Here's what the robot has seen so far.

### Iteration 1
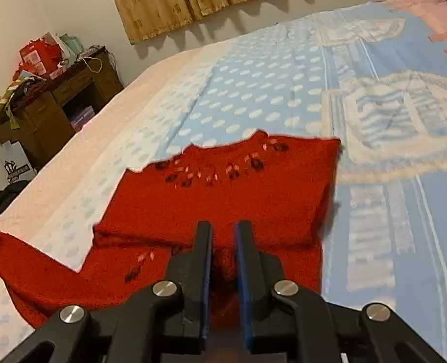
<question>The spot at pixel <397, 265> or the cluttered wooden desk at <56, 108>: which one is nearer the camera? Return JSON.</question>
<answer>{"estimate": "spot at pixel <397, 265>"}</answer>
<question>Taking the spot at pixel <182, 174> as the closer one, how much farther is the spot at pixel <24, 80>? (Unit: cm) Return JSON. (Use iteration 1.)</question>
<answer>{"estimate_cm": 118.5}</answer>
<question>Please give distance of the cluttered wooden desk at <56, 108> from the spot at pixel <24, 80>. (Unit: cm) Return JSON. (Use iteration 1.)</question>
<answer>{"estimate_cm": 33.7}</answer>

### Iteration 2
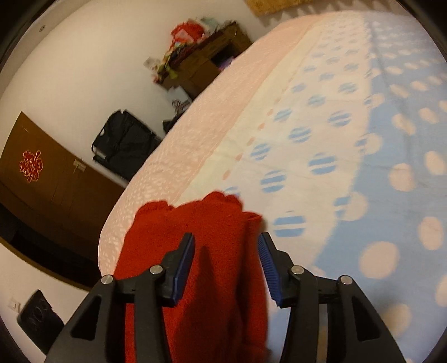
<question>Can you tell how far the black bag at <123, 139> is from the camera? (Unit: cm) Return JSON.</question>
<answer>{"estimate_cm": 142.9}</answer>
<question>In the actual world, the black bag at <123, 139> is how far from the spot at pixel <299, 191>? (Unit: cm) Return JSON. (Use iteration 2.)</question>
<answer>{"estimate_cm": 175.1}</answer>
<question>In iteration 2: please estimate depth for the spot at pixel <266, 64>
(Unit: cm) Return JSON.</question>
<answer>{"estimate_cm": 34.6}</answer>
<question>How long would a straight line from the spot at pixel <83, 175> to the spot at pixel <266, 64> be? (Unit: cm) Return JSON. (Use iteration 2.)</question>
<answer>{"estimate_cm": 177.6}</answer>
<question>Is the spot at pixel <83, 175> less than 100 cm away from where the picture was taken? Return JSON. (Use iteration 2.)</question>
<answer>{"estimate": false}</answer>
